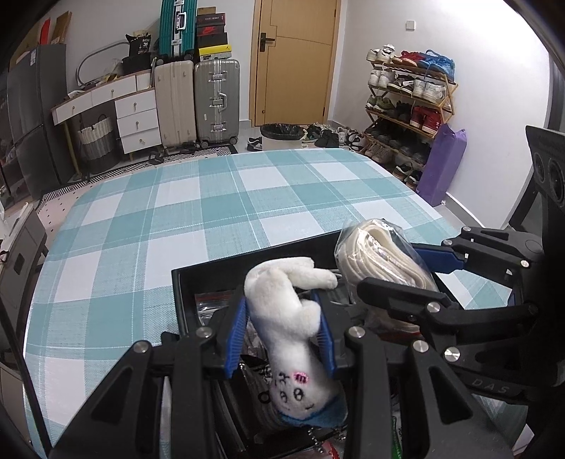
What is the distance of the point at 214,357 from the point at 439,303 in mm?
106

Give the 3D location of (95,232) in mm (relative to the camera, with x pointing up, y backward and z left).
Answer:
(4, -238, 281)

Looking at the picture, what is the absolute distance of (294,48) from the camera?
1.588 m

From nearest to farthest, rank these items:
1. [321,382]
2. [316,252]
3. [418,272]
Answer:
[321,382], [418,272], [316,252]

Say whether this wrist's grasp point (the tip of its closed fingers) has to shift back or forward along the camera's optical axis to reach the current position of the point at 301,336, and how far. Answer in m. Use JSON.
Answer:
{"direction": "back", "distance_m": 0.042}

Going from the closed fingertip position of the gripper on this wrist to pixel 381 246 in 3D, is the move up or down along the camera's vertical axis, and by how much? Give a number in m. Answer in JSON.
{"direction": "up", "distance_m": 0.027}

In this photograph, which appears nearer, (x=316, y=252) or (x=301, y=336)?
(x=301, y=336)

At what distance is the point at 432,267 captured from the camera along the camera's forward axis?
0.397 ft

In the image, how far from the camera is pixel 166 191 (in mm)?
324

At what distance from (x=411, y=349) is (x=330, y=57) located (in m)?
2.647

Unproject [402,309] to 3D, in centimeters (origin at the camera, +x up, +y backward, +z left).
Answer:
(-3.9, -9.6, -6.3)

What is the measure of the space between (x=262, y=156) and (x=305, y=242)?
33.8 centimetres

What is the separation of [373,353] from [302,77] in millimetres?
2484

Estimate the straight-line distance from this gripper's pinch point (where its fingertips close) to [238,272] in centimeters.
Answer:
3.4

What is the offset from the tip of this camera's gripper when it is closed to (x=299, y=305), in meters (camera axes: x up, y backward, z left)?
(0.002, 0.033, -0.009)

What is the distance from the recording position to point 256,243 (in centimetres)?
25.1

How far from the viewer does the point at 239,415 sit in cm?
9.6

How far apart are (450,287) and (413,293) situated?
0.644 ft

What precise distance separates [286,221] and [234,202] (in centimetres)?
8.6

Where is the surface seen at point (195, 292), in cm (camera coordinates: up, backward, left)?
(-4.1, -14.3, 6.1)

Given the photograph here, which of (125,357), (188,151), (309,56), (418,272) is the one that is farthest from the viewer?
(309,56)

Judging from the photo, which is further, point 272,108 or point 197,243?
point 272,108

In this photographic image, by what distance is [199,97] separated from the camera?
51.72 inches

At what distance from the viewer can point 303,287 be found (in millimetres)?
110

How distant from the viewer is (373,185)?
38.6 centimetres

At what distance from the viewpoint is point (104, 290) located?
17.5cm
